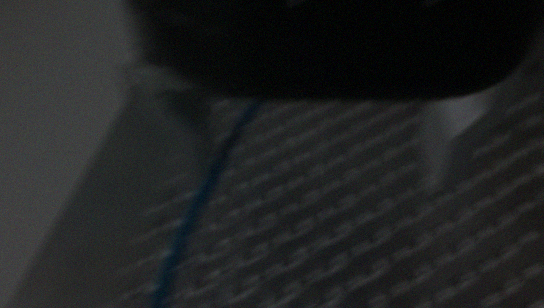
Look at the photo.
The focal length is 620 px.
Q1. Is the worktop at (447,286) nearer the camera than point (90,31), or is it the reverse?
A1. worktop at (447,286)

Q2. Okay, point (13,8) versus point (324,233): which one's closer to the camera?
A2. point (324,233)

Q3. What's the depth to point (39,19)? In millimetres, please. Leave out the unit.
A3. 1783

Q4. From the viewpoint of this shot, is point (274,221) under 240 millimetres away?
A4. nope

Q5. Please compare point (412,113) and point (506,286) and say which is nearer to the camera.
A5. point (506,286)

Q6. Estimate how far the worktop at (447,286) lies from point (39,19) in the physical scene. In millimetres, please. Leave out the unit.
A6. 1729

